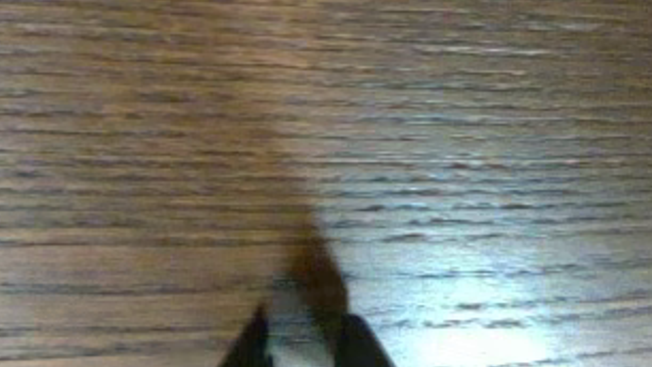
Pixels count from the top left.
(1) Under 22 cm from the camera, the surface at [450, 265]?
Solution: Yes
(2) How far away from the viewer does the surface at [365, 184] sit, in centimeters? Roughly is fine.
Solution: 9
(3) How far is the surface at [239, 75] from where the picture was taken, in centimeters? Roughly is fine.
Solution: 8
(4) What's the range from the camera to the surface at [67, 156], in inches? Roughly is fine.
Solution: 3
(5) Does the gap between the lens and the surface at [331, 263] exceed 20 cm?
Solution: No
